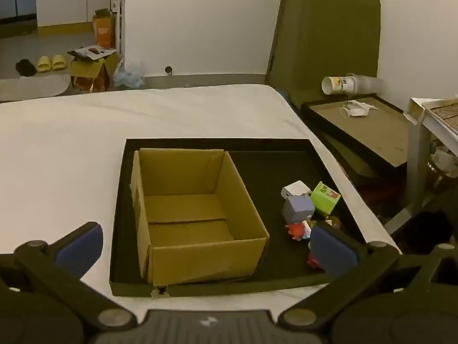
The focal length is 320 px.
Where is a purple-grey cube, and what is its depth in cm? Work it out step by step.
Position in the image: (298, 209)
Edge pixels: (282, 211), (314, 206)
Apparent span = √((314 - 282)² + (211 - 206)²) = 32 px
Real span ≈ 5.7 cm
Distance from the camera = focal length × real span / apparent span = 320 × 5.7 / 32 = 57.0 cm
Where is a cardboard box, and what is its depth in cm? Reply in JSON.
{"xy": [201, 228], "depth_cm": 50.8}
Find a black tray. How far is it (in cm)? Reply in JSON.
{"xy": [270, 164], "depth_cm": 67.7}
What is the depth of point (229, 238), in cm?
49.6
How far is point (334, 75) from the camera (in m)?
1.059
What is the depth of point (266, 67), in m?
2.036
